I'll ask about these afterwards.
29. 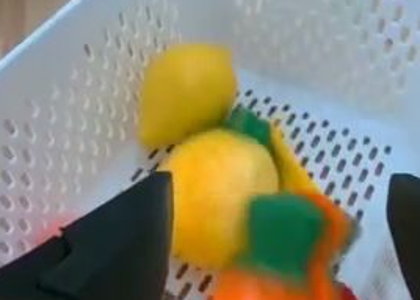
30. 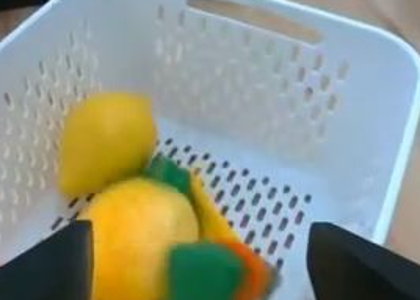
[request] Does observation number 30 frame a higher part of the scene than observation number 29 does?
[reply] Yes
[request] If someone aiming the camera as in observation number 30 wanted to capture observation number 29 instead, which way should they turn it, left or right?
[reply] Left
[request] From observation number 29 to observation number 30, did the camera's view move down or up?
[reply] Up
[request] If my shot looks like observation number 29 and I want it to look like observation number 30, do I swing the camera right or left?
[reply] Right
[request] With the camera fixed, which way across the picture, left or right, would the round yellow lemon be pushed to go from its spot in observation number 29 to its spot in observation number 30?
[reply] Left
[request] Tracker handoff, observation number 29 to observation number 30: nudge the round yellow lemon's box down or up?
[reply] Down
